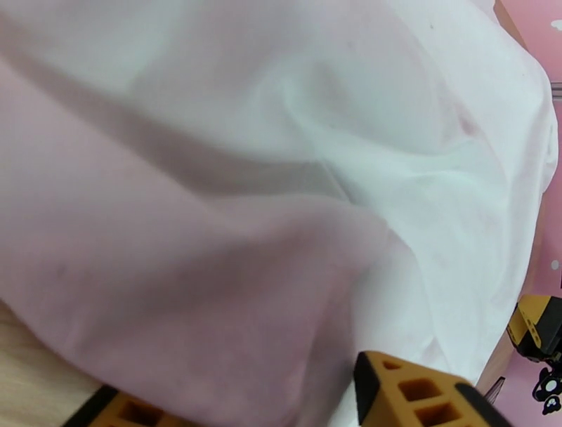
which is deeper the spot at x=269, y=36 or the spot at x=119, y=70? the spot at x=269, y=36
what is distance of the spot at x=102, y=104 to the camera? ~2.6 inches
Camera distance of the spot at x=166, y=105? ~2.9 inches
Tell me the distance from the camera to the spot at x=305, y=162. ~3.9 inches
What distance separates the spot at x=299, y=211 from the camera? ~3.7 inches
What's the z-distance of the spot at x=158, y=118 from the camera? ~2.9 inches
